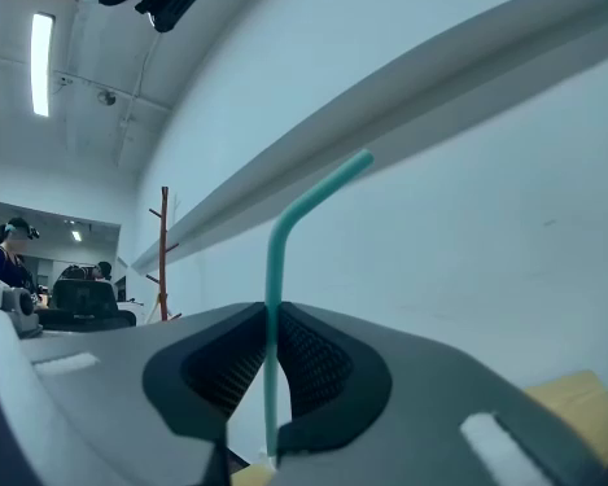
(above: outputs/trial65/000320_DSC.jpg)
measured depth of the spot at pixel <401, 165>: 453 mm.
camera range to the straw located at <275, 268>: 107 mm.
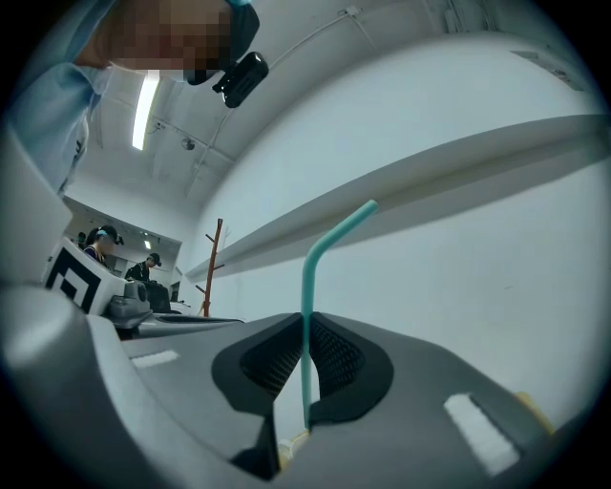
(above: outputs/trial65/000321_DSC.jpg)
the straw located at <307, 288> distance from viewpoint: 102 mm.
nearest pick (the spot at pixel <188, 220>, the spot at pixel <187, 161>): The spot at pixel <187, 161>.
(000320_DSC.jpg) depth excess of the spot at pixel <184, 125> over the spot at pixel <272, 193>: 380 mm.
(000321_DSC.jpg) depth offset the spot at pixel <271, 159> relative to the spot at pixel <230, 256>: -208 mm.
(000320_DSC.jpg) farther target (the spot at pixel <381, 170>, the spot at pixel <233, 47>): The spot at pixel <233, 47>.
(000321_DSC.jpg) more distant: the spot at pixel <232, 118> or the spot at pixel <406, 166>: The spot at pixel <232, 118>.
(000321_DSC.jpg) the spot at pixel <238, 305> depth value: 933 mm.
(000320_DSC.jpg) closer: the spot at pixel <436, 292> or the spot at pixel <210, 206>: The spot at pixel <436, 292>.
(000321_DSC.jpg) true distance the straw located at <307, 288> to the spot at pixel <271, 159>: 1079 mm.
